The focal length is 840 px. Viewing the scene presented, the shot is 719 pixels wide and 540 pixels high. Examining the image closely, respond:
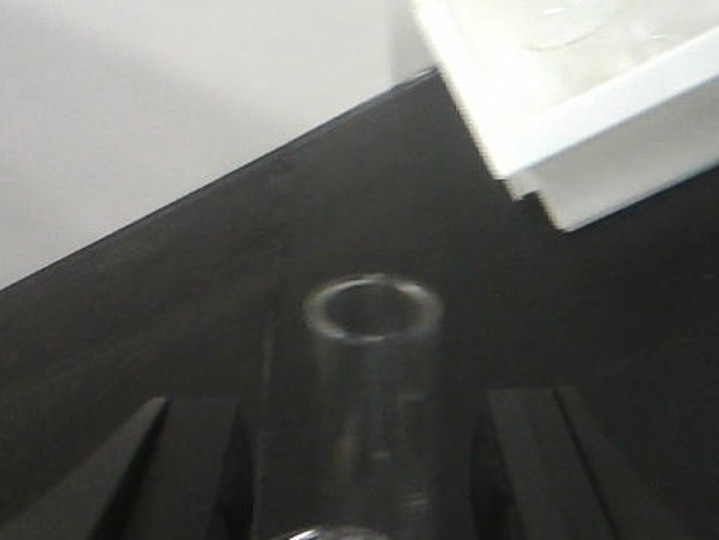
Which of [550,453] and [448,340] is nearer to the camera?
[550,453]

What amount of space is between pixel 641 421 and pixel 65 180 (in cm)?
50.3

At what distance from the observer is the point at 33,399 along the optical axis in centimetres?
53.3

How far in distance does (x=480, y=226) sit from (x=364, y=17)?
23.6cm

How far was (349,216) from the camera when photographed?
0.504 metres

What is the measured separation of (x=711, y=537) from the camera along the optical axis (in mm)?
249

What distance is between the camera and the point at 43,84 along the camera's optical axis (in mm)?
611

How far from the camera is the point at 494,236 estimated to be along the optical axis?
16.29 inches

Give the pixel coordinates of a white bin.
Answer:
[651, 31]

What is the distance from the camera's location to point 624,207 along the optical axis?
1.247 ft

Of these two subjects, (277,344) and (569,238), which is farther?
(277,344)

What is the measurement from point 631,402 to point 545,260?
0.315 ft

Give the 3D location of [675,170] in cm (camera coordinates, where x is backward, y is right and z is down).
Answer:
(-36.9, 13.8, -4.4)

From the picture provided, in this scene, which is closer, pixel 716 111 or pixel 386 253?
pixel 716 111

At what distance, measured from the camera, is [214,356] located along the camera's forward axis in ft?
1.513

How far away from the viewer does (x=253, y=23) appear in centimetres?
59.1

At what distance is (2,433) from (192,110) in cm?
26.0

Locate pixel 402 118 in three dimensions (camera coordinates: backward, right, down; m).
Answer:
(-0.571, 0.029, -0.103)
